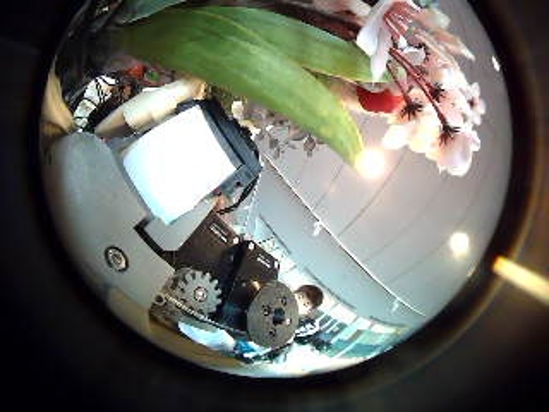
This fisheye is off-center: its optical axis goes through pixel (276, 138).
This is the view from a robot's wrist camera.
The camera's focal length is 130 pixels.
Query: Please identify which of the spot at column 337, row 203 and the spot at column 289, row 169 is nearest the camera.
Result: the spot at column 337, row 203
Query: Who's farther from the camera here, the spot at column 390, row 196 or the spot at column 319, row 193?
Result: the spot at column 319, row 193
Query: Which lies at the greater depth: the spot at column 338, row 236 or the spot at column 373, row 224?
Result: the spot at column 338, row 236
